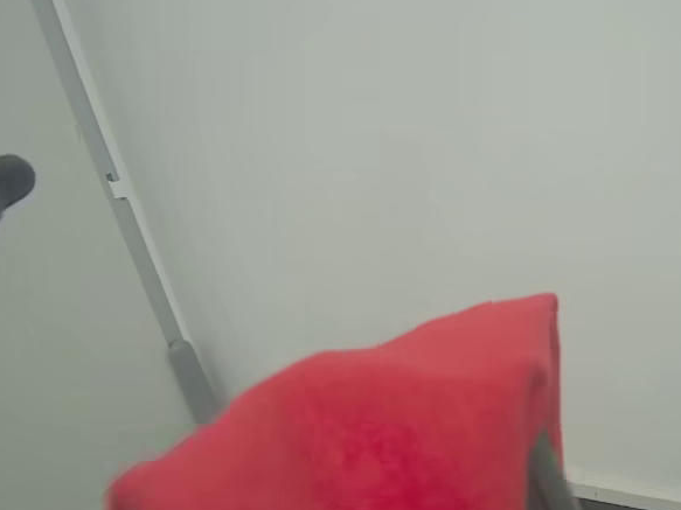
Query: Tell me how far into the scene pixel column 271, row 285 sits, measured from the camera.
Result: about 33.6 inches
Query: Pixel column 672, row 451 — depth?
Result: about 23.4 inches
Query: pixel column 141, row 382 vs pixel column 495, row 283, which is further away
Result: pixel column 141, row 382
